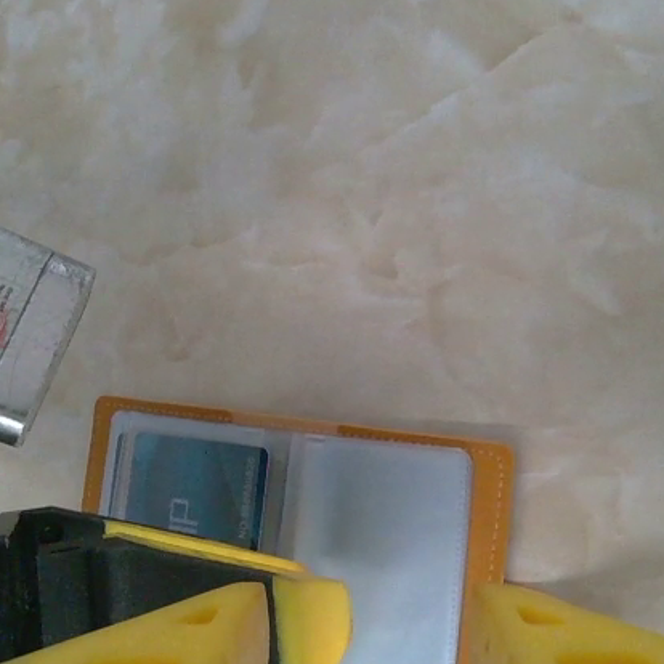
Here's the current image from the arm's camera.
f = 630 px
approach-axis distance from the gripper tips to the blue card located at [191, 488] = 111 mm.
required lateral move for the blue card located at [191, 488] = Left.
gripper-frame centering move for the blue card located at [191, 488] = 60 mm to the left, then 57 mm down.
